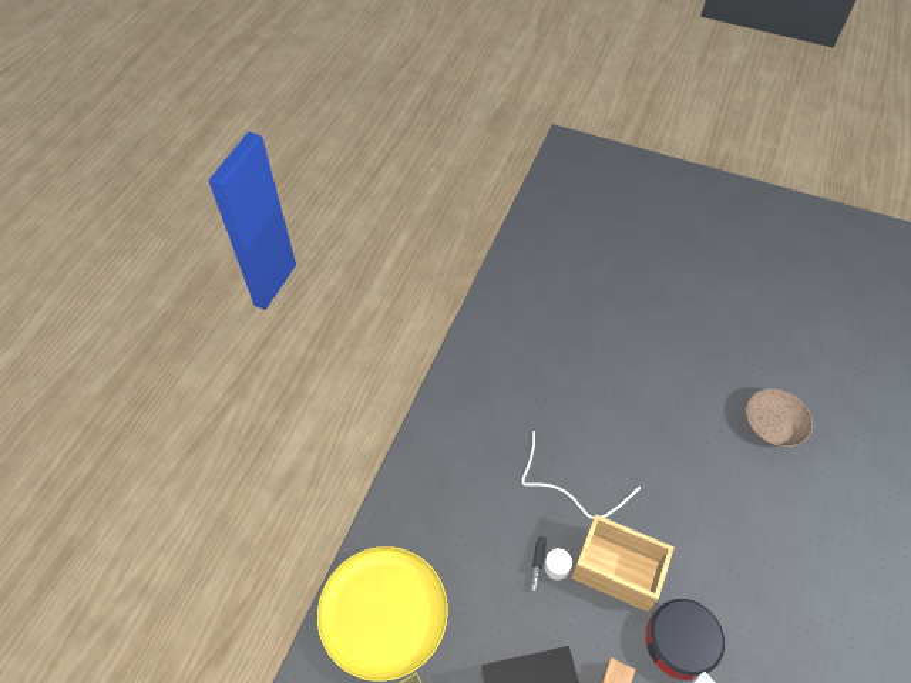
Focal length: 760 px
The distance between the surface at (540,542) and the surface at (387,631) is 21 centimeters.
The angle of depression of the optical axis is 57°.
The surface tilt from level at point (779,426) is 0°.
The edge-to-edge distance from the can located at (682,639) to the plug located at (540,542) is 14 centimeters.
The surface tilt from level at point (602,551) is 0°.
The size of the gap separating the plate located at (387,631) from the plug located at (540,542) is 10 centimeters.
